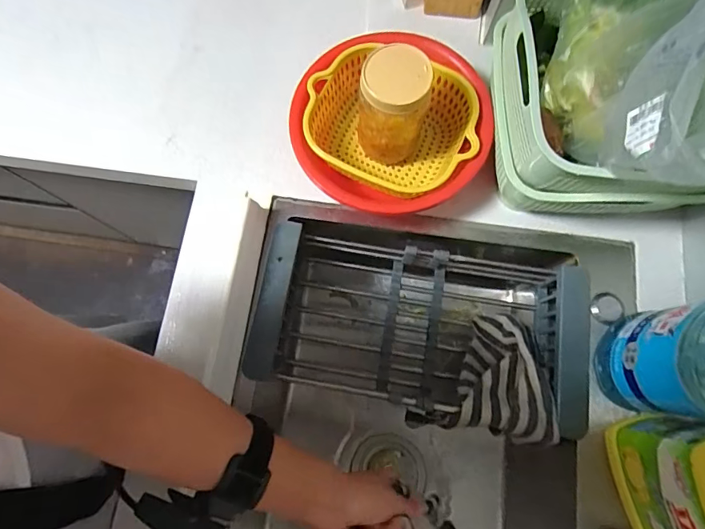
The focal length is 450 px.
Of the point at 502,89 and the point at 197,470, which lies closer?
the point at 197,470

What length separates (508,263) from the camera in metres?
0.563

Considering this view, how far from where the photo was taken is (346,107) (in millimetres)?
580

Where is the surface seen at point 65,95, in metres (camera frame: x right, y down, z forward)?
(-0.413, -0.244, 0.618)

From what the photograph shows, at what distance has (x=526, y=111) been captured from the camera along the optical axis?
0.413 metres

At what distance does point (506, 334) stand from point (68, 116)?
2.256 ft

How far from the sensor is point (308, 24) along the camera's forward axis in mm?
816

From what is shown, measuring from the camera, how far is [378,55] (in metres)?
0.440

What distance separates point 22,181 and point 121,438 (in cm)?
70.4

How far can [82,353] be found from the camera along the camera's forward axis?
0.278 m

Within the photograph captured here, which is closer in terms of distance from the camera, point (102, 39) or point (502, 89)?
point (502, 89)

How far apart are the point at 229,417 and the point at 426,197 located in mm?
294

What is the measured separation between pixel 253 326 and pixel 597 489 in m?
0.412

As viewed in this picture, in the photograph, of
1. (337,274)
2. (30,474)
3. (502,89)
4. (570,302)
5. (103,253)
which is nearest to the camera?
(30,474)

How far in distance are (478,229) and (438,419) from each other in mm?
231

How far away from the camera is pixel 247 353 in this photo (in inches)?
20.76

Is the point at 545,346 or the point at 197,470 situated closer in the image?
the point at 197,470

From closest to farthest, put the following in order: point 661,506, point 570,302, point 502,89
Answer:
point 661,506
point 502,89
point 570,302

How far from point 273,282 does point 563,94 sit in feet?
1.230

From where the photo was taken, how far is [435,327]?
0.602 m

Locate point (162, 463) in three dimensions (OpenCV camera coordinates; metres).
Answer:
(-0.141, 0.146, 0.337)

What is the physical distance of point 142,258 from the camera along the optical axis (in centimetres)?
131.5

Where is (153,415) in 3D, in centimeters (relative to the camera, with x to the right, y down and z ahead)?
(-13.8, 10.4, 31.3)
